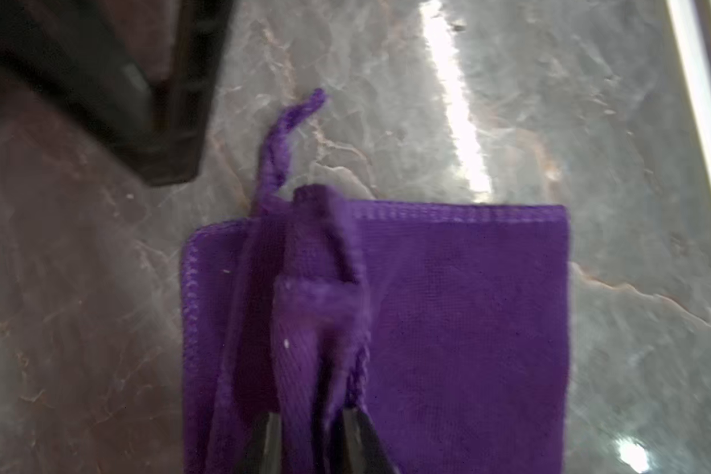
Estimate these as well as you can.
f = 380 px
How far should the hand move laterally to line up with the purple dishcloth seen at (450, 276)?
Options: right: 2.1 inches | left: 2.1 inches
right: 2.1 inches

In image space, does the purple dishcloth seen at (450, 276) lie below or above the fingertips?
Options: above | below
above

